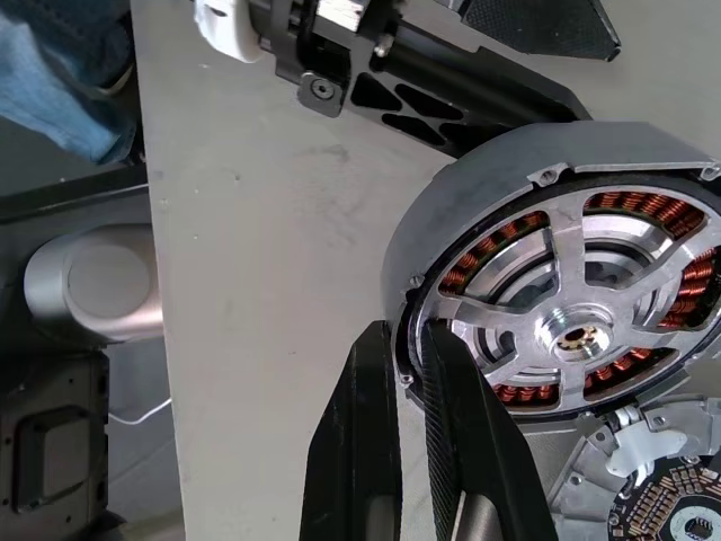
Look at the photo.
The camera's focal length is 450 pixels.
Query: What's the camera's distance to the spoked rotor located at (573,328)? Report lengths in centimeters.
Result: About 9.6 cm.
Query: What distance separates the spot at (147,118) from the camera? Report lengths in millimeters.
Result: It's roughly 220 mm from the lens.
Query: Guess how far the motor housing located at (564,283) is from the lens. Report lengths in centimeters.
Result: Close to 9.3 cm.
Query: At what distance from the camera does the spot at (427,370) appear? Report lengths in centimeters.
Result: Roughly 8.4 cm from the viewpoint.
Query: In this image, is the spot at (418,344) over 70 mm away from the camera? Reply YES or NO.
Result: YES
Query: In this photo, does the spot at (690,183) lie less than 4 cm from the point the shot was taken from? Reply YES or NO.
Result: NO
